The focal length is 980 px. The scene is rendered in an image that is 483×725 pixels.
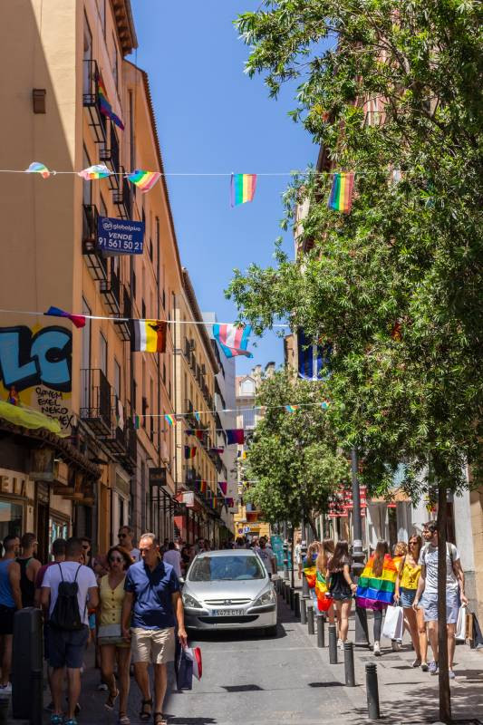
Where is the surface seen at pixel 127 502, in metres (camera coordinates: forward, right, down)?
(30.67, -3.57, 4.37)

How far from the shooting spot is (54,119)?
2095 cm

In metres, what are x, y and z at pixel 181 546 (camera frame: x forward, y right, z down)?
(39.19, -2.39, 7.32)

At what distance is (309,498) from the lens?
109 feet

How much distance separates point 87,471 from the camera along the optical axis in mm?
20078

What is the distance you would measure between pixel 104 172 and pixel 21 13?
8.30 meters

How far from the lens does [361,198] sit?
1035 cm

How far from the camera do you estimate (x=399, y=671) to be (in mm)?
12438

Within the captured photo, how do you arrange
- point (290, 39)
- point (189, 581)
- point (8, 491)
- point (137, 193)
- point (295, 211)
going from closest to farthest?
point (290, 39) < point (295, 211) < point (8, 491) < point (189, 581) < point (137, 193)

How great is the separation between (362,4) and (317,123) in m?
1.34

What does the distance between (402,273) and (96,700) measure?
593 cm

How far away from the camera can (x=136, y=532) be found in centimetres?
3200

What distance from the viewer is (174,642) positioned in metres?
9.54

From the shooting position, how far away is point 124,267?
29156 mm

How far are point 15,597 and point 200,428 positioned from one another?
49037mm

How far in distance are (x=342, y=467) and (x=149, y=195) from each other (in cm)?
1325

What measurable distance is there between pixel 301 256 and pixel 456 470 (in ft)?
16.9

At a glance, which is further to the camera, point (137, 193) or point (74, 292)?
point (137, 193)

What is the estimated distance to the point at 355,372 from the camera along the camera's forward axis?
975 centimetres

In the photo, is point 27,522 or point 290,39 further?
point 27,522

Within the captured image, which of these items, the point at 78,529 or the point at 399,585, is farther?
the point at 78,529

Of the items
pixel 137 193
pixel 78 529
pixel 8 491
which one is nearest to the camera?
pixel 8 491

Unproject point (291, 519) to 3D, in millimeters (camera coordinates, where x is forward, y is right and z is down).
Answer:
(34781, 1765, 5567)
